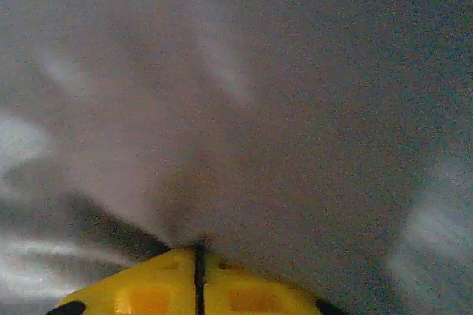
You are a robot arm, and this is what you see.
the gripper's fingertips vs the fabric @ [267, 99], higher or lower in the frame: lower
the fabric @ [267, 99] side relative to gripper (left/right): right
